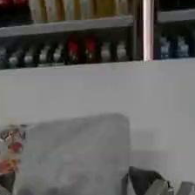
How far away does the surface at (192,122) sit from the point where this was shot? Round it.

Its depth is about 0.35 m.

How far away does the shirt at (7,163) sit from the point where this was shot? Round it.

Its depth is about 0.29 m.

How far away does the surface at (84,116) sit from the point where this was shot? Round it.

Its depth is about 0.38 m.

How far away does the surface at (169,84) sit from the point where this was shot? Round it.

Its depth is about 0.45 m.

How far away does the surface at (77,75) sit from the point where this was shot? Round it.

Its depth is about 0.51 m.

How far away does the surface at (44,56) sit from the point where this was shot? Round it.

Its depth is about 1.32 m.

